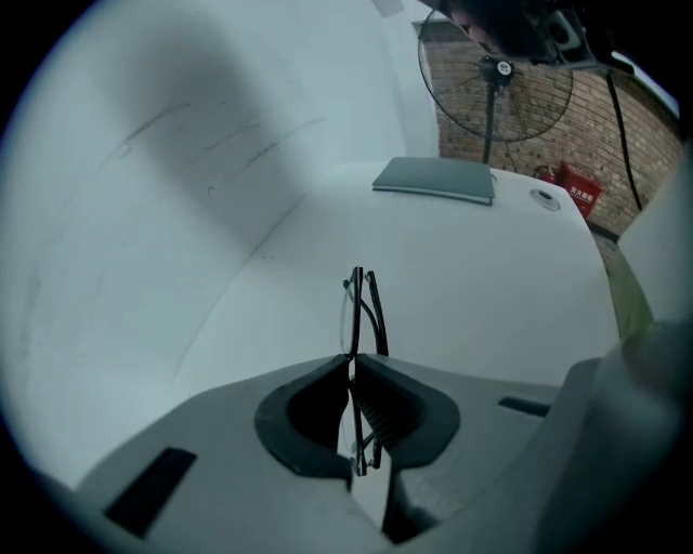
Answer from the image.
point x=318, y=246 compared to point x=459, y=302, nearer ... Point x=459, y=302.
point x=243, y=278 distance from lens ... 260 mm.
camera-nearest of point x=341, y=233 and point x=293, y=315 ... Point x=293, y=315.
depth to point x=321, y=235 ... 259 mm.
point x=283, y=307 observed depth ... 201 mm.
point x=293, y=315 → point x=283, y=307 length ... 22 mm.
